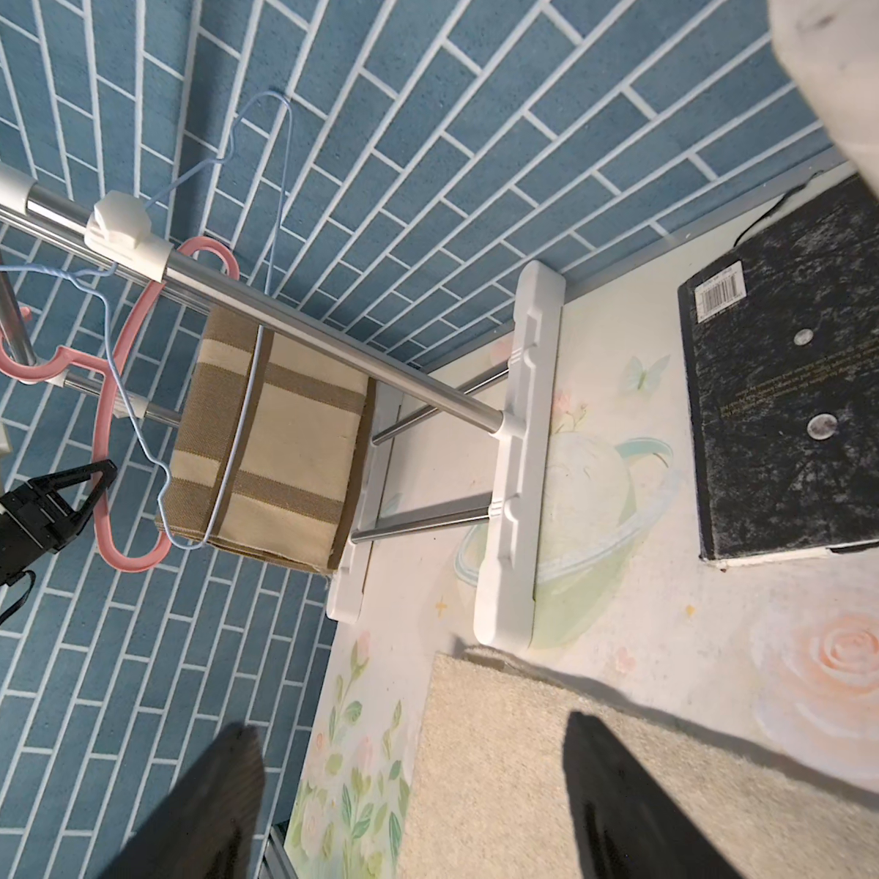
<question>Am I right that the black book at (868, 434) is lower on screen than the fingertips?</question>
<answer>No.</answer>
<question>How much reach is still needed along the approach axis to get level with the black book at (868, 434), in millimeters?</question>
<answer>Around 181mm to go.</answer>
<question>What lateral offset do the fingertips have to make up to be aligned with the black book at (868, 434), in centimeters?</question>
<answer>I'd say 24.9cm right.</answer>
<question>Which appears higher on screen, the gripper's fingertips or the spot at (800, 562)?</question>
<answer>In the 2D image, the spot at (800, 562) appears higher than the gripper's fingertips.</answer>
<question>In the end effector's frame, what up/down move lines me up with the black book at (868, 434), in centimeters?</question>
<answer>You'd move 2.1cm down.</answer>
